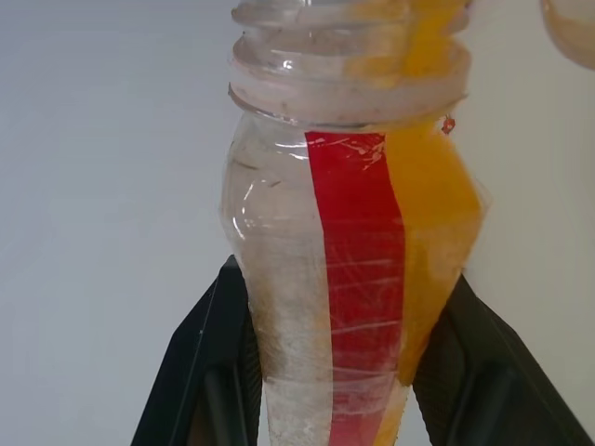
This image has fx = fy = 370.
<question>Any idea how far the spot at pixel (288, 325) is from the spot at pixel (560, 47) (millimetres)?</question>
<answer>368 mm</answer>
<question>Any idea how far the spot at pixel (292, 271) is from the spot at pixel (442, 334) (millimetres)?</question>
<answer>29 mm</answer>
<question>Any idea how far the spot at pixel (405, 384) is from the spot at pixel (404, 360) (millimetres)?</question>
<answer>8 mm</answer>
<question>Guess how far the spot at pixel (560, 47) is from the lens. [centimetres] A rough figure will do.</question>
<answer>31 cm</answer>
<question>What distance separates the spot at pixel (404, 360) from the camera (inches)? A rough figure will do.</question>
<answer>3 in</answer>
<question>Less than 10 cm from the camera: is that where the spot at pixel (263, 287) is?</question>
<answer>yes</answer>
